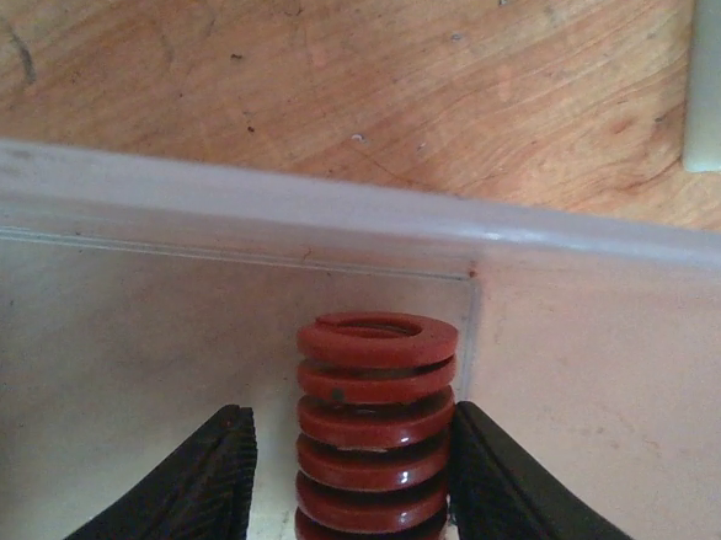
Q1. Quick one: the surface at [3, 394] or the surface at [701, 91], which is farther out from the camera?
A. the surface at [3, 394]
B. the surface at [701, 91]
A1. B

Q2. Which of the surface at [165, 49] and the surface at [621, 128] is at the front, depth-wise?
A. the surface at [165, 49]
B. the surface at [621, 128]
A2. A

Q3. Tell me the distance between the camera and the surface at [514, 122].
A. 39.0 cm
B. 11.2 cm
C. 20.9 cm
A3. B

